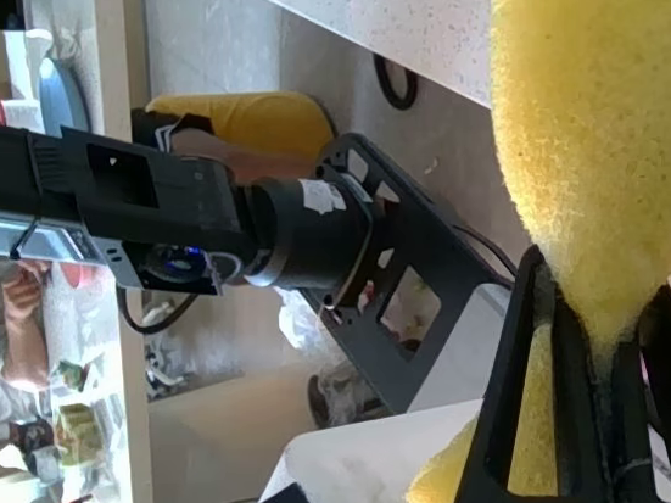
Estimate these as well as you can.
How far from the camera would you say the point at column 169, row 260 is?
56.8 centimeters
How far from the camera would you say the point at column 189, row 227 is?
54.9 centimeters
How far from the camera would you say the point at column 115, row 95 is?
131.6 centimeters
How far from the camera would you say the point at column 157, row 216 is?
53.5 centimeters
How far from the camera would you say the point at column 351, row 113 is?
240.3 centimeters
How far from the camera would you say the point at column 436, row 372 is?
58.1 centimeters
